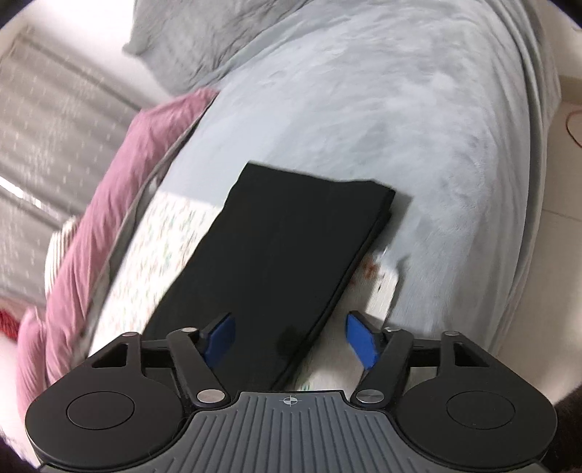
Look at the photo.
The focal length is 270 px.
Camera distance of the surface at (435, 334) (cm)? around 10.9 cm
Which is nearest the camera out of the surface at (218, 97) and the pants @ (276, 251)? the pants @ (276, 251)
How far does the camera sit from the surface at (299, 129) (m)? around 0.277 m
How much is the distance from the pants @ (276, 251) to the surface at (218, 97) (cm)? around 79.1 cm
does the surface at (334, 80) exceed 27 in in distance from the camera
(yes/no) no
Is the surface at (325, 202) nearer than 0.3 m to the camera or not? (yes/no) yes
